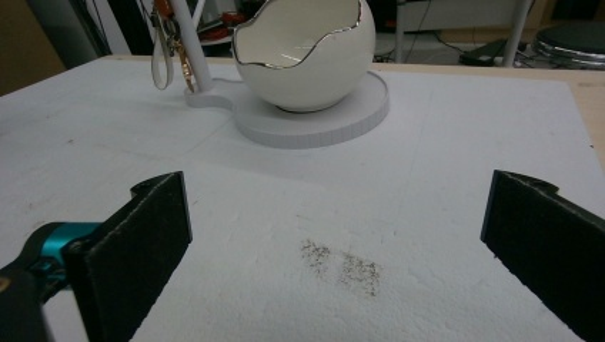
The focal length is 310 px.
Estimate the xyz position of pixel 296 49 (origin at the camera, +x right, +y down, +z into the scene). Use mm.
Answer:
(-7, -134, 341)

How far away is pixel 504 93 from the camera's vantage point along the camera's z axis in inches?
12.37

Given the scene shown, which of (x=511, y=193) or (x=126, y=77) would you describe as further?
(x=126, y=77)

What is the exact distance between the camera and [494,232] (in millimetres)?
85

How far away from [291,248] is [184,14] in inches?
11.55

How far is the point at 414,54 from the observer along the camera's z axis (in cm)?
216.3

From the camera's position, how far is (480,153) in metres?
0.244

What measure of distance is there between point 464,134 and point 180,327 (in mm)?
256

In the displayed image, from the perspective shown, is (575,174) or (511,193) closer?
(511,193)

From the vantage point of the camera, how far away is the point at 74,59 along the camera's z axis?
1.956 m

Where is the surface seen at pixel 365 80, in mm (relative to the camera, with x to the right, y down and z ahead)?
(71, -100, 345)

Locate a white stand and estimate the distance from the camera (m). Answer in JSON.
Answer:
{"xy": [314, 118], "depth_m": 0.294}

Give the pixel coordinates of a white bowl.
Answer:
(307,54)

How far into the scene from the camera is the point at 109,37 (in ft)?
3.967

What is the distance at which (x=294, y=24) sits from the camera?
33.2 cm

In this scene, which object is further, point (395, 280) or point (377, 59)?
point (377, 59)

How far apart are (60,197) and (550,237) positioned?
333 millimetres

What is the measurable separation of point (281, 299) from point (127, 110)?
0.354m

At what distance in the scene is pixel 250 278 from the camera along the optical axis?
181 mm
